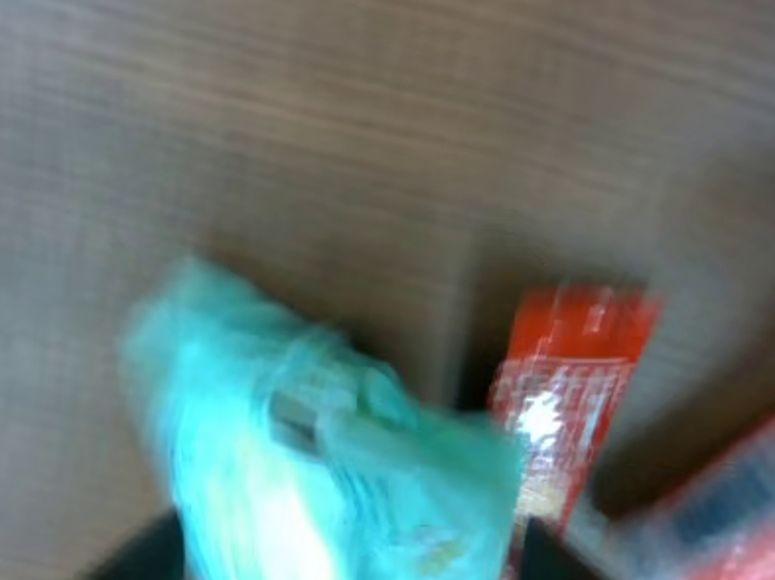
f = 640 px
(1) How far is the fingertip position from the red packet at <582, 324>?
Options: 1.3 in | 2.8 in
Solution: 2.8 in
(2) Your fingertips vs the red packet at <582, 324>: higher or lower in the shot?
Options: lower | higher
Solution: lower
